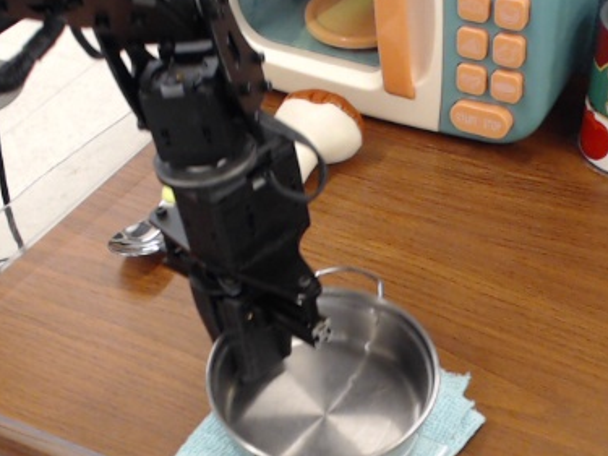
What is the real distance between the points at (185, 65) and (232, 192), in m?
0.05
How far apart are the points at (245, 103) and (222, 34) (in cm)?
3.0
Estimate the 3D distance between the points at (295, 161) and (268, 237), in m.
0.03
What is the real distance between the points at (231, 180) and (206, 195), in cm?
1.1
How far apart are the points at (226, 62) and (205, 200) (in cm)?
5.6
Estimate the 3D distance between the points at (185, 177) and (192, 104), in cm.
2.7
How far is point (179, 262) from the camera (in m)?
0.44
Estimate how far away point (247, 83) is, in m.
0.37
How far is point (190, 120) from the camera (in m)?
0.36
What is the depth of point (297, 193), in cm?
41.0
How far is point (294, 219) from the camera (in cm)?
41.5
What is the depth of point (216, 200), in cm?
37.9
